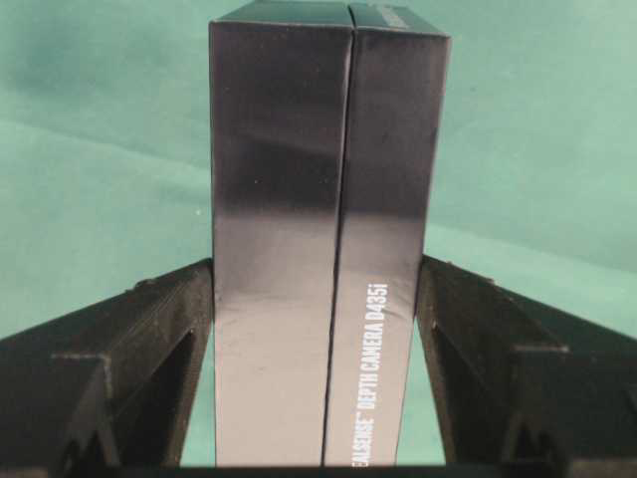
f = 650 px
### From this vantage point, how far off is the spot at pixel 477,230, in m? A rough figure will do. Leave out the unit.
0.34

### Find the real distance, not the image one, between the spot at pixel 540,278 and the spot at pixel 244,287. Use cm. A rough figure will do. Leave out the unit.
23

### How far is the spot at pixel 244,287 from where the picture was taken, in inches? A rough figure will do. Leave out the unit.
6

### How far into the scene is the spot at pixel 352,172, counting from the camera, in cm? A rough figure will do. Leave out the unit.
14

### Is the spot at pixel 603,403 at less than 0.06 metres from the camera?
No

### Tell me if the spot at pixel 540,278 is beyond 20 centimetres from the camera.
Yes

